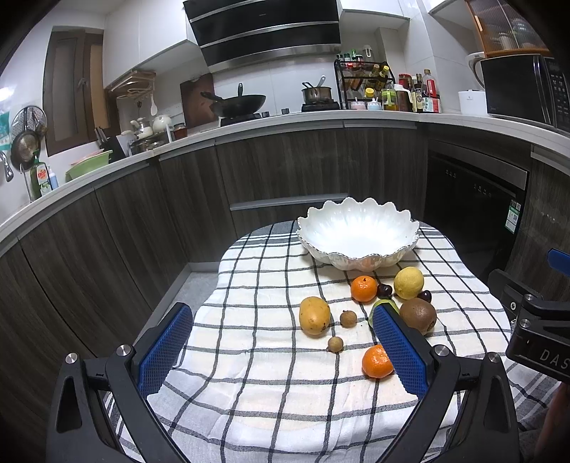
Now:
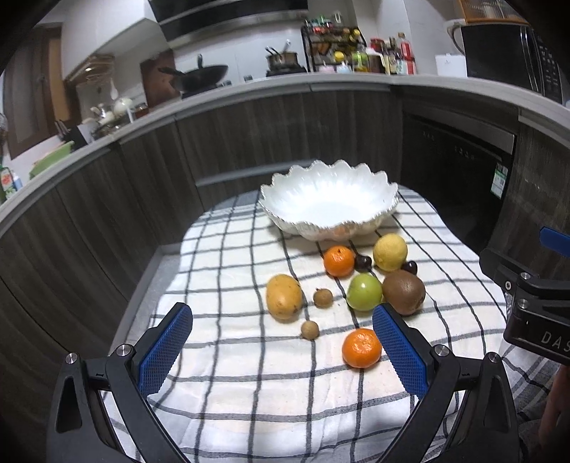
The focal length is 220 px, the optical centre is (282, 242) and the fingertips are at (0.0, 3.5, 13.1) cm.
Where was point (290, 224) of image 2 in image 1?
[323, 254]
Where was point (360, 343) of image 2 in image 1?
[378, 355]
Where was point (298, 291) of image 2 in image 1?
[328, 311]
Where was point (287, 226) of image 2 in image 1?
[320, 255]
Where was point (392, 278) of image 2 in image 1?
[408, 304]
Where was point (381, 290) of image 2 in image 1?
[398, 314]
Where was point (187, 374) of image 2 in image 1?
[222, 376]
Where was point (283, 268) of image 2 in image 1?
[314, 292]
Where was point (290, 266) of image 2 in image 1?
[321, 291]
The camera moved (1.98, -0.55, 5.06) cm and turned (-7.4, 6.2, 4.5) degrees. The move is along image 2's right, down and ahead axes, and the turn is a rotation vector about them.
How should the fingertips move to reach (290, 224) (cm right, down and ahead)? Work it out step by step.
In image 1: (323, 254)
Lens distortion: small
With the camera's turn undone = (323, 254) rotated by (7.4, -6.2, -4.5) degrees = (299, 223)
Disparity in x = 299 - 290 = 9 px, too small to triangulate
Estimated depth ~ 36.1 cm
Right of the camera ~ 1.3 cm
Down from the camera ~ -2.8 cm
Offset = (right, down, depth) - fingertips = (1.3, -2.8, 36.1) - (0.0, 3.5, 13.1) = (1.3, -6.3, 23.0) cm
If I closed now, would that point be between the fingertips? no
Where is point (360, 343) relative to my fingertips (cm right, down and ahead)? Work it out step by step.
In image 1: (378, 355)
Lens distortion: too large to triangulate
Estimated depth ~ 20.3 cm
Right of the camera ~ 8.2 cm
Down from the camera ~ 10.7 cm
Offset = (right, down, depth) - fingertips = (8.2, 10.7, 20.3) - (0.0, 3.5, 13.1) = (8.2, 7.2, 7.2) cm
If I closed now, would that point be between the fingertips? no
